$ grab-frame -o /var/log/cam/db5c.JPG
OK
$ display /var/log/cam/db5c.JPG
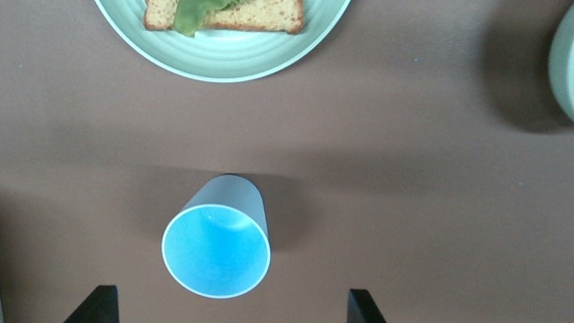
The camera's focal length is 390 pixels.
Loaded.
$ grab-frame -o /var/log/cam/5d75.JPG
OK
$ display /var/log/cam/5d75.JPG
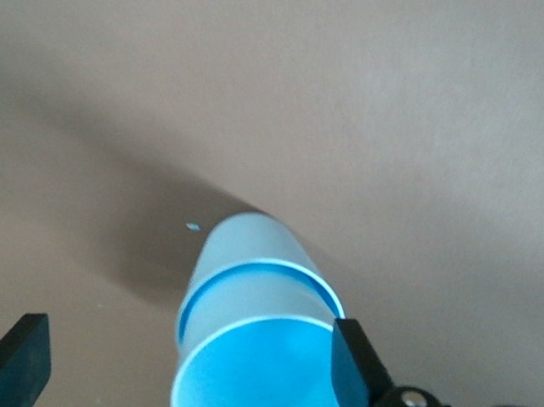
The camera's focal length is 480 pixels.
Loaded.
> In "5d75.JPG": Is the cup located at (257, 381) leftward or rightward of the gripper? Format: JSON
{"result": "right"}
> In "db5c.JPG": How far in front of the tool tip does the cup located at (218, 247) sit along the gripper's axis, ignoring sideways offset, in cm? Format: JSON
{"result_cm": 17}
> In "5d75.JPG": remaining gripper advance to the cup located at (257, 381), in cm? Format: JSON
{"result_cm": 3}
